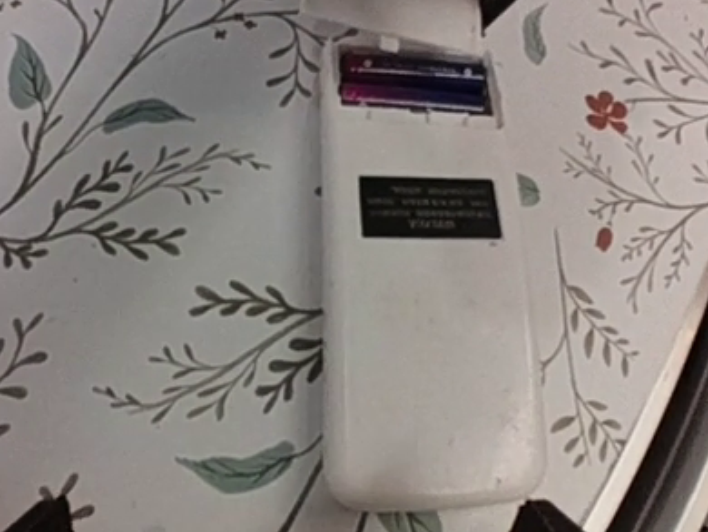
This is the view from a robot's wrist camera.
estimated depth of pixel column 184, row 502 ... 14.0 centimetres
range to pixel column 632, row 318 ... 17.6 centimetres
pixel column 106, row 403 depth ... 14.4 centimetres
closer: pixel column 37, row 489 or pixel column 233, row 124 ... Pixel column 37, row 489
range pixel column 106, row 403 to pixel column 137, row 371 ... 1.2 centimetres
